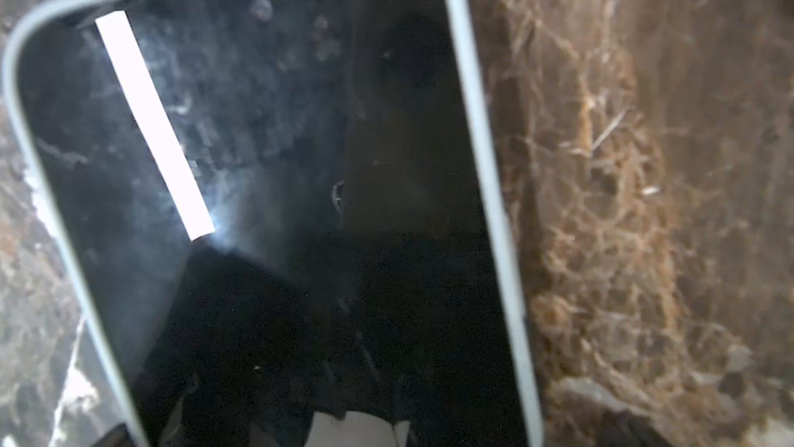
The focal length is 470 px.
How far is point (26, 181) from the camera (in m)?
0.089
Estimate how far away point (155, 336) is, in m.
0.083
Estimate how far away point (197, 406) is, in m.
0.087
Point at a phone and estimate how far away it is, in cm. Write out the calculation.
Position in the image: (248, 104)
Edge pixels: (88, 322), (511, 242)
Span in the image = √((511 - 88)² + (322 - 242)²) = 430 px
Real span ≈ 7.4 cm
Distance = focal length · real span / span in the image = 470 · 7.4 / 430 = 8.1 cm
